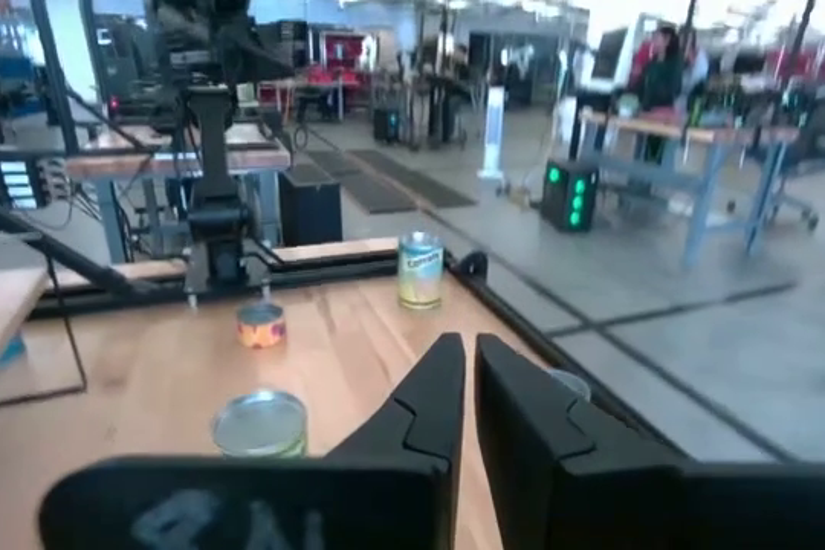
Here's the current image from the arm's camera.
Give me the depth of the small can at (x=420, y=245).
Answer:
About 71.6 centimeters from the camera.
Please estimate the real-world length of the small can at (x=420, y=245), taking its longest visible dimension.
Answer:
About 11.4 centimeters, I think.
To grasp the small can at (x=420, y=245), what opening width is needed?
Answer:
Something like 6.5 centimeters.
